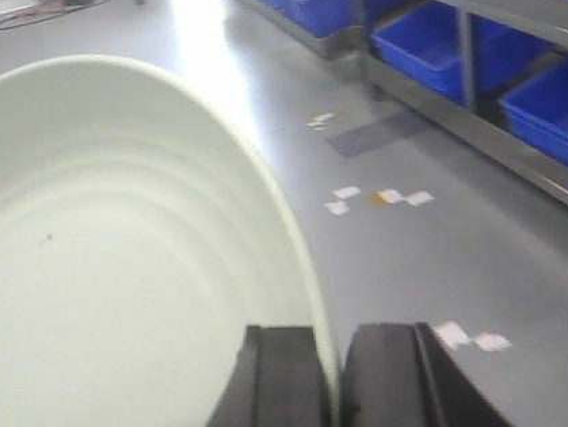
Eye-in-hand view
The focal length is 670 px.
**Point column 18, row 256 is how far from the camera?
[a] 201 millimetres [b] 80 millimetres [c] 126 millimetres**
[a] 201 millimetres

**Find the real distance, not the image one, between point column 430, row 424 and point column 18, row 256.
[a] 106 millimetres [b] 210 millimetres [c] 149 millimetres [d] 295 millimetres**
[c] 149 millimetres

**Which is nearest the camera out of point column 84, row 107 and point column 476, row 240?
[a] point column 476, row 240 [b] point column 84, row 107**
[b] point column 84, row 107

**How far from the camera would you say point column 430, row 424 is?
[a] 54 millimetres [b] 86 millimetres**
[b] 86 millimetres

